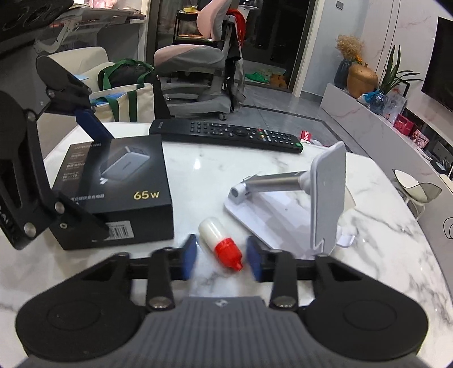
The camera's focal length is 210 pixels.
Of the two sideways gaps around the box at (x=117, y=179), is the gap to the left border the smaller one?
yes

If the photo were flipped vertically, which side would the box at (x=117, y=179) be on, left or right?
left

